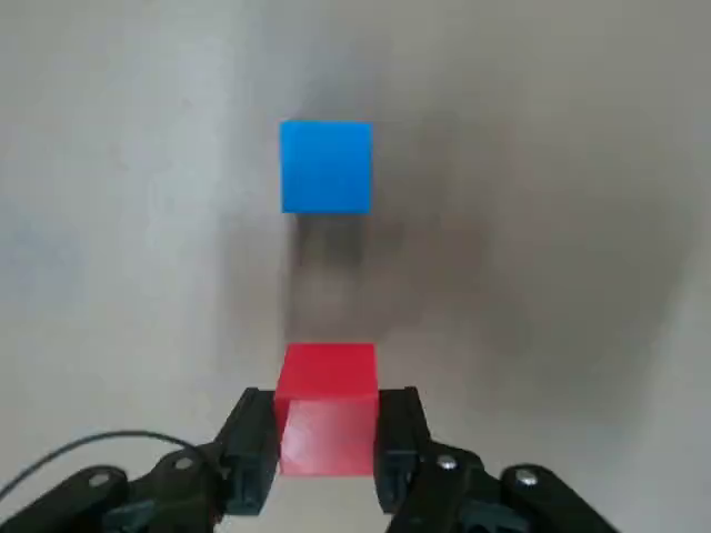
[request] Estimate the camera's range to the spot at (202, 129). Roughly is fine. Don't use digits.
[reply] Nineteen centimetres
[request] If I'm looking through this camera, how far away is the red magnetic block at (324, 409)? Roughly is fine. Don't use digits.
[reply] Thirteen centimetres
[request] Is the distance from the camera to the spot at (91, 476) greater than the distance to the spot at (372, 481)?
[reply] No
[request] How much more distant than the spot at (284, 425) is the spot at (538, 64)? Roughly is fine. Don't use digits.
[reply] Seven centimetres
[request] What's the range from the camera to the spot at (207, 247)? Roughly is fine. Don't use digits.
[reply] Twenty centimetres
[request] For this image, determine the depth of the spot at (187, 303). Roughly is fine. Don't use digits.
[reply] Twenty-one centimetres
